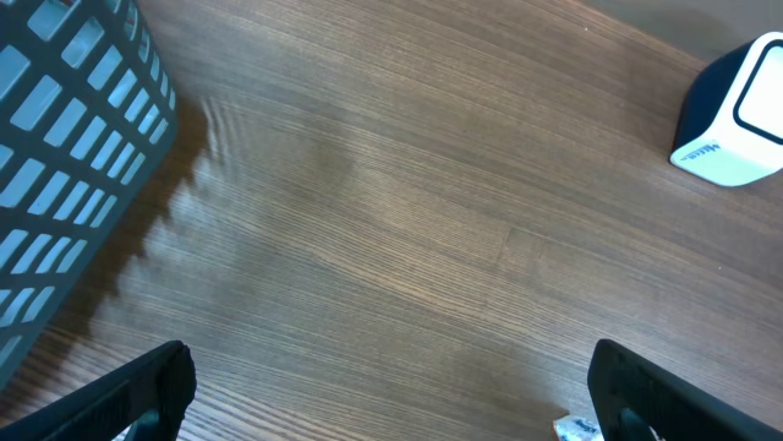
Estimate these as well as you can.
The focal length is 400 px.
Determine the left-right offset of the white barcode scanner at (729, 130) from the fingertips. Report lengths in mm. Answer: 319 mm right
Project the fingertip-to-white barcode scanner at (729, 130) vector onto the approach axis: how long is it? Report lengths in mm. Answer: Roughly 301 mm
